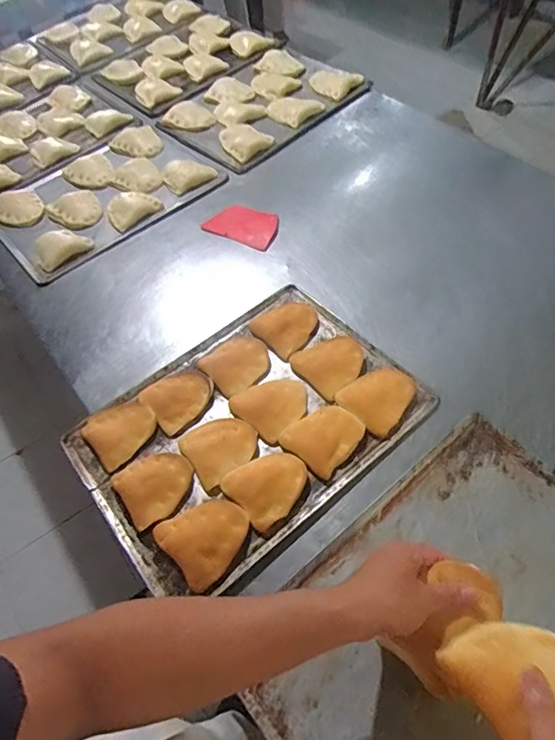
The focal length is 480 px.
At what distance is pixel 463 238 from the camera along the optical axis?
35.08 inches

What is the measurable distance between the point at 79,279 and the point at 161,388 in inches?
12.74

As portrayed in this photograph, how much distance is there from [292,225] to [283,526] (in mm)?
591

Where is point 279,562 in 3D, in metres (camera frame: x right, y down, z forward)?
(0.002, 0.233, 0.580)

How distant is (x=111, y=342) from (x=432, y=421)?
1.733 feet

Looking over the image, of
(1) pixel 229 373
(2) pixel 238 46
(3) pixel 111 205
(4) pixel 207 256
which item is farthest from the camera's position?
(2) pixel 238 46

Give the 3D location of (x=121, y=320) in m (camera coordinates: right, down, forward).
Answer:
(-0.268, -0.085, 0.826)

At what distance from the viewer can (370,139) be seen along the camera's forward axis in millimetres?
1079

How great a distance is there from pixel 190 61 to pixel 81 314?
2.931 feet

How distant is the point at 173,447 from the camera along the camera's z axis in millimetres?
679

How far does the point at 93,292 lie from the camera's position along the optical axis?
873mm

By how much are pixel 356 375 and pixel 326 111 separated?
768 millimetres

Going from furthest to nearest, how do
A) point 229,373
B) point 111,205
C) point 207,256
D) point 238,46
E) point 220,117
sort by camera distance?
point 238,46, point 220,117, point 111,205, point 207,256, point 229,373

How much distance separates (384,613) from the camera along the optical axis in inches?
15.93

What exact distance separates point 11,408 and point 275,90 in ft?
4.443

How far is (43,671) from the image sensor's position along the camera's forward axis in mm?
314

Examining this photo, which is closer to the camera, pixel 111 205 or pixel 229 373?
pixel 229 373

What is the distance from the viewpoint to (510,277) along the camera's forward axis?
822 millimetres

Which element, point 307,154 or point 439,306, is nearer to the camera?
point 439,306

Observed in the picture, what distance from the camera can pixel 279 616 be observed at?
1.282 feet

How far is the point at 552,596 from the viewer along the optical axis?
0.533 meters

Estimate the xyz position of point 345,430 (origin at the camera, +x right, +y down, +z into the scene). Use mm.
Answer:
(94, 82, 659)

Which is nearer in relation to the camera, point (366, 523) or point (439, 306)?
point (366, 523)
